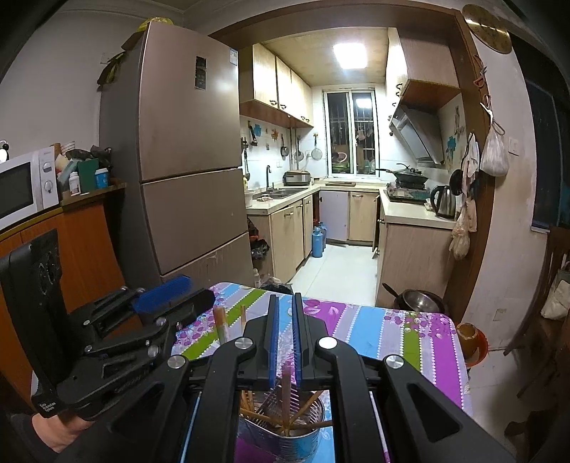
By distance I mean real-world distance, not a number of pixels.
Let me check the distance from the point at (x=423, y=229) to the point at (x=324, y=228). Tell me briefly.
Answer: Straight line: 168.4 centimeters.
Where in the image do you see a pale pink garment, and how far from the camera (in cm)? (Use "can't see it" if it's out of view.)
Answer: can't see it
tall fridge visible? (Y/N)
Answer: Y
